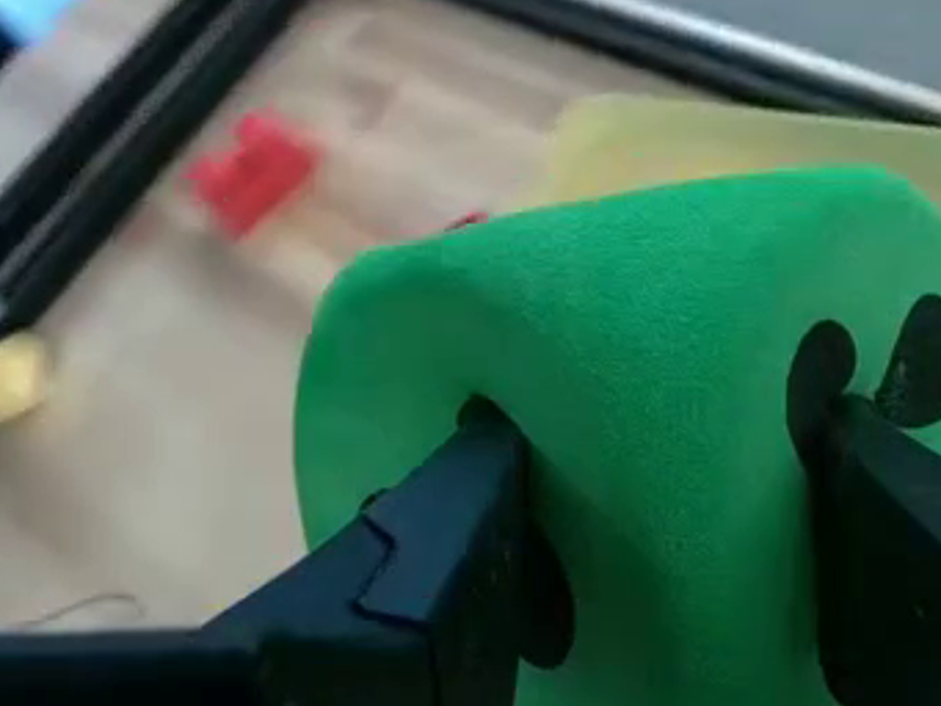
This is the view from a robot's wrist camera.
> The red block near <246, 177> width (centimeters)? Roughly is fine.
4 centimeters.
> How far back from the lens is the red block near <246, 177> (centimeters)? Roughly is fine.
48 centimeters.
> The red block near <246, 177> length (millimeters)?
60 millimeters.
